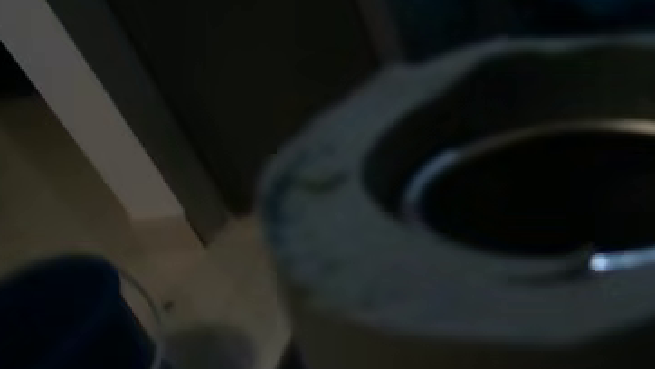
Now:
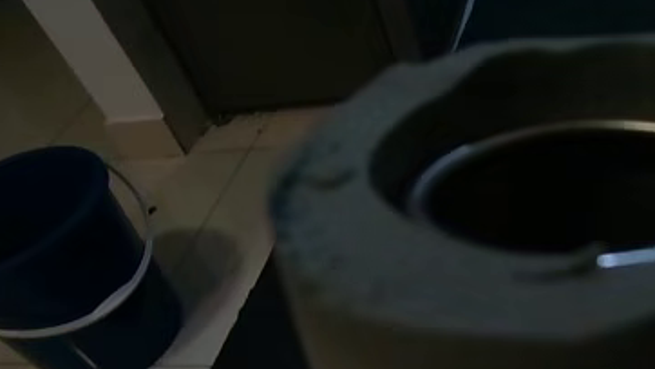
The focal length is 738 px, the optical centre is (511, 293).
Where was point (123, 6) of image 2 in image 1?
[146, 107]
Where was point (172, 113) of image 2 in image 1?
[192, 206]
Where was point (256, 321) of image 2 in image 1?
out of view
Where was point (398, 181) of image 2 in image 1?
on the gripper
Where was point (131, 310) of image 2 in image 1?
out of view
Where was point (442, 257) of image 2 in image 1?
on the gripper
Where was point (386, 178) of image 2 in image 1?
on the gripper
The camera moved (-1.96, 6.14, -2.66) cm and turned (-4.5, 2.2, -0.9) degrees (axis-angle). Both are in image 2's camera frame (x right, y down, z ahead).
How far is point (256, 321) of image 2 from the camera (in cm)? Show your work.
In image 1: out of view, so can't triangulate
Depth ≈ 116.8 cm
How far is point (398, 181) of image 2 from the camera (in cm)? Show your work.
In image 1: it moves with the camera, so can't triangulate
Depth ≈ 8.9 cm
